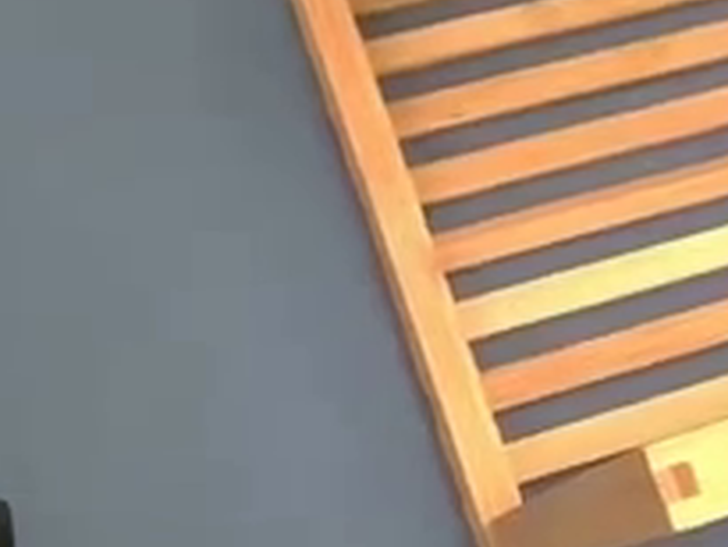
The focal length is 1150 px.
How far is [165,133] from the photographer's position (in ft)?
1.42

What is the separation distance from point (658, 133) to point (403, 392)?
14.7cm

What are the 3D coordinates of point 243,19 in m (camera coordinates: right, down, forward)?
(-0.047, -0.097, 0.453)

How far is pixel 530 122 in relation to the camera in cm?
45.4

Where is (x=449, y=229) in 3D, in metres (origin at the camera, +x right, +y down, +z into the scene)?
(0.032, -0.016, 0.435)

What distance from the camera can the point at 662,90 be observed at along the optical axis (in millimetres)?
466

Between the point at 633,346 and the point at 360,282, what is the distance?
0.337ft

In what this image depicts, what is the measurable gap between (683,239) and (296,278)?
0.15m

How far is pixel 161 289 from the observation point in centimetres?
41.3

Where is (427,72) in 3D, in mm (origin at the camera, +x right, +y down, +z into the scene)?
(25, -77, 455)

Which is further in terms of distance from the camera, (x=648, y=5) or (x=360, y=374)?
(x=648, y=5)

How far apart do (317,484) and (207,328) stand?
0.07 meters

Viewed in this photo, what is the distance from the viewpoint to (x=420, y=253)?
0.41 meters

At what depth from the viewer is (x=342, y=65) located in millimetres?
432

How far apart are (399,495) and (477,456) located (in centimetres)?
3.1

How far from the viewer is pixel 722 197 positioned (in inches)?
17.77

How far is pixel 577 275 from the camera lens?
1.415ft

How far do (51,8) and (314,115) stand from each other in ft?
0.35

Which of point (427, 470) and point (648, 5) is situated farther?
point (648, 5)

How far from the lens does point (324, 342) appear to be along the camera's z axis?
1.355 ft
